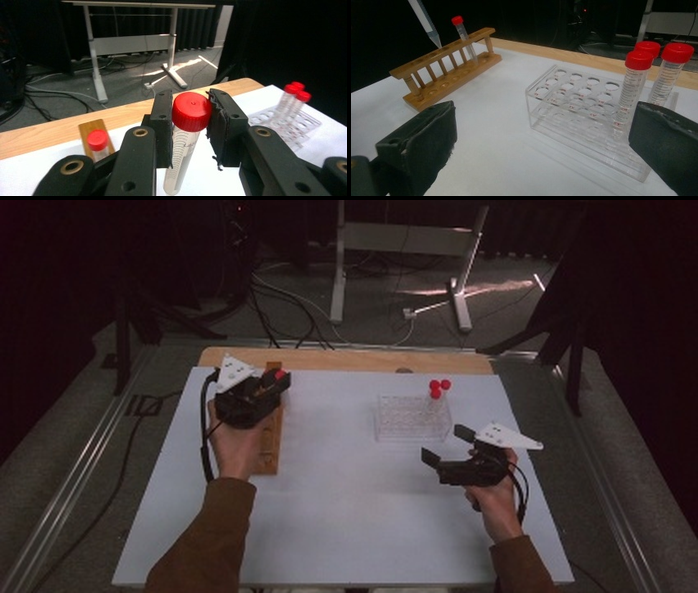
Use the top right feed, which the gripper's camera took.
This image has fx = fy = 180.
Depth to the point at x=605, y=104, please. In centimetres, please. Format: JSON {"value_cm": 19.9}
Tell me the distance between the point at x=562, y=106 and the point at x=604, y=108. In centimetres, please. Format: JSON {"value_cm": 4.5}
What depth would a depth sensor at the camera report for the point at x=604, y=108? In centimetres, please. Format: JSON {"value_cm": 19.4}
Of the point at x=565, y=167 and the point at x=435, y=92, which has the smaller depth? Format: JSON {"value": "point at x=565, y=167"}
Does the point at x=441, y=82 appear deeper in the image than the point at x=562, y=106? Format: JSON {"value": true}
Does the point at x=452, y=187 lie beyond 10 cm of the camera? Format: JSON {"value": true}
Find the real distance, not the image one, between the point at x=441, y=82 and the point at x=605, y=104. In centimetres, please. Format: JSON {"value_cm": 34.3}
